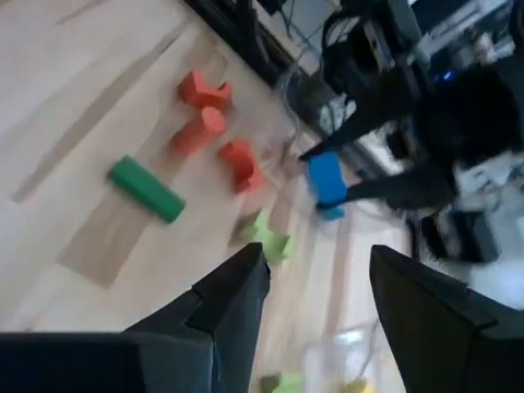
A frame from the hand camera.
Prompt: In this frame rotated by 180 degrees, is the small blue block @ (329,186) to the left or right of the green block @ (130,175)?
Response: left

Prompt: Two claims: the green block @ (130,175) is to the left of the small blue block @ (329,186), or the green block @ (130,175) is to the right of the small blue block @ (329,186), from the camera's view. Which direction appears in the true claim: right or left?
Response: left

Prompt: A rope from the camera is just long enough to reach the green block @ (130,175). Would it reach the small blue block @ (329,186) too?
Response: yes

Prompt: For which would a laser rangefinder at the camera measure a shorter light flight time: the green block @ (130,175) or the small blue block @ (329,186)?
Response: the small blue block

